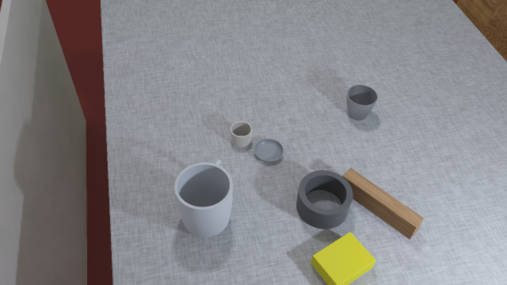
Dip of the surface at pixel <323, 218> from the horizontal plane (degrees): 90 degrees
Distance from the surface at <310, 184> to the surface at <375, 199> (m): 0.121 meters
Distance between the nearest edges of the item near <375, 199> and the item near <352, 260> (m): 0.079 meters
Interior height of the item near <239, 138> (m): 0.030 meters
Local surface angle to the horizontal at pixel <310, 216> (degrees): 90 degrees
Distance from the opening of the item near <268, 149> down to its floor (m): 0.008 meters
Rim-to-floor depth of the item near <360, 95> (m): 0.055 meters
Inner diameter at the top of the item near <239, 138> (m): 0.040 meters
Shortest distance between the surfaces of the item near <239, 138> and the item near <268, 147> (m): 0.015 meters
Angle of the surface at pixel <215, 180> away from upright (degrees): 2 degrees
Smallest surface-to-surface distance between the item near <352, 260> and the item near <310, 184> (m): 0.031 meters
